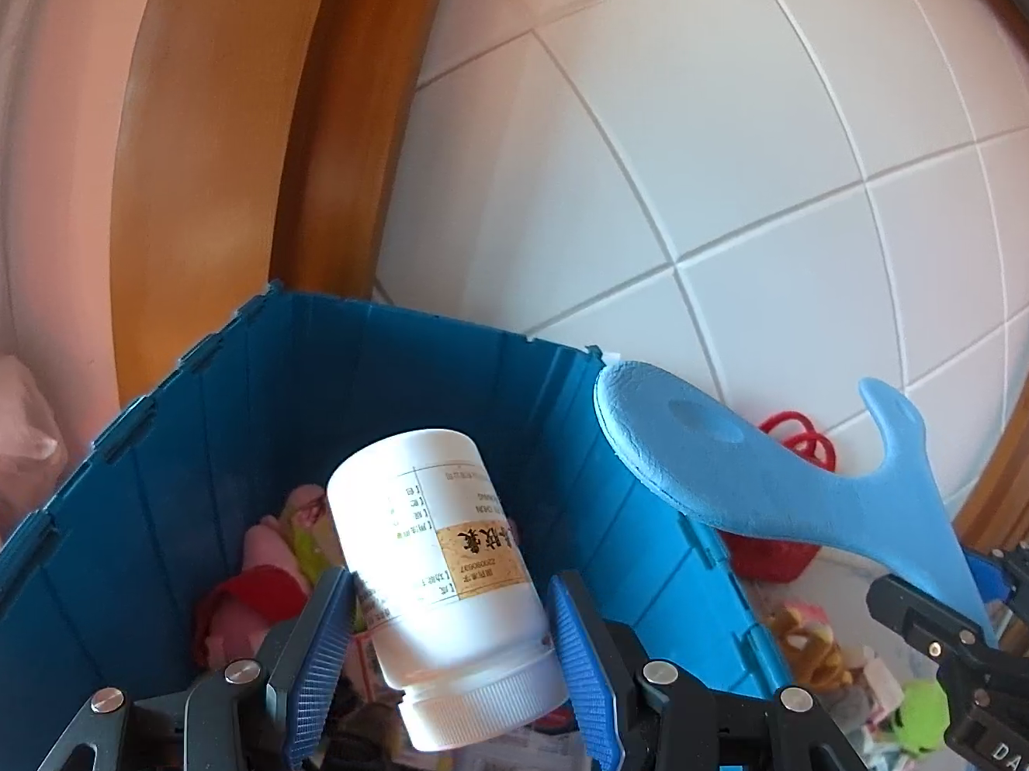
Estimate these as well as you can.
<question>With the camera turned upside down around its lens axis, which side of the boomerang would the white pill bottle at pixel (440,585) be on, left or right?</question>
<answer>right</answer>
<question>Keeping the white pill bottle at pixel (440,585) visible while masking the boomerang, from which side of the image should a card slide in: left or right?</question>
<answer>right</answer>
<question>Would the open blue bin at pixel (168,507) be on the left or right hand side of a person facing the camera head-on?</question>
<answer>right</answer>
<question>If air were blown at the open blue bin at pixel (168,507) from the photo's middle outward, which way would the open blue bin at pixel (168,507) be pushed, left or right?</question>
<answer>left</answer>
